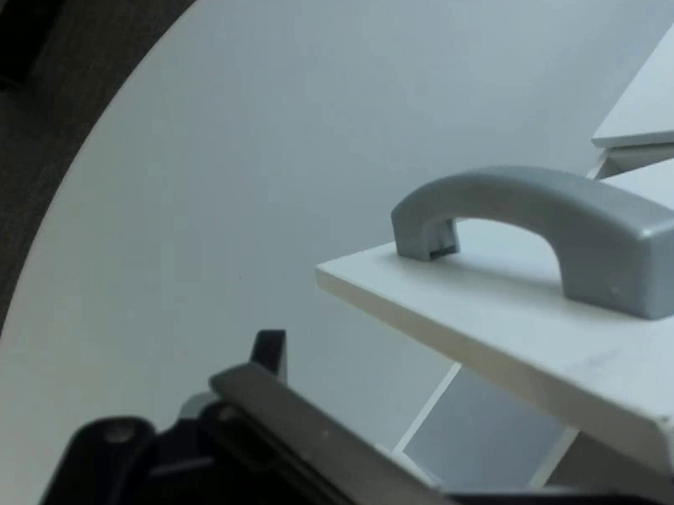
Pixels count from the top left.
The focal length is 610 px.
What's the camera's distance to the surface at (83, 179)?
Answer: 38.5 centimetres
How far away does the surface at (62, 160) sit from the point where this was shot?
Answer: 105.3 centimetres
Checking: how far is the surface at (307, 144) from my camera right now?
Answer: 42.5 centimetres
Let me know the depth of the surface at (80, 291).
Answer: 39.1 centimetres
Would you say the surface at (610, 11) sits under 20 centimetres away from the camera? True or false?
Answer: False
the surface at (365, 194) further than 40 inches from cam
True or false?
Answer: False
